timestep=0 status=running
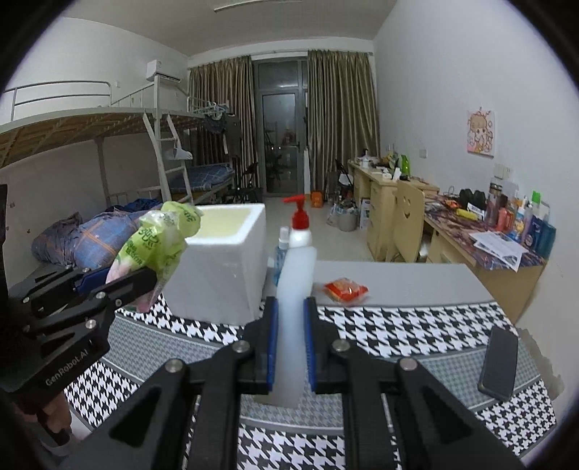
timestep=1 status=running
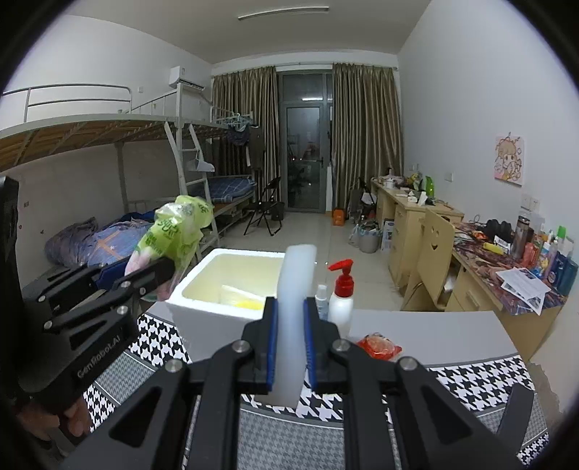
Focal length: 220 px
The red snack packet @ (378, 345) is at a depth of 0.36 meters.
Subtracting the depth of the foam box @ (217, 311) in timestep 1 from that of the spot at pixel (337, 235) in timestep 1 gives 2.76 meters.
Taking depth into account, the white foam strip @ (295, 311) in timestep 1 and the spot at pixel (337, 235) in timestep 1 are 2.98 meters apart.
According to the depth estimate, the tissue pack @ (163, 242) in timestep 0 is 0.13 meters from the camera.
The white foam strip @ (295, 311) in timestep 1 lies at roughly 0.12 meters from the camera.
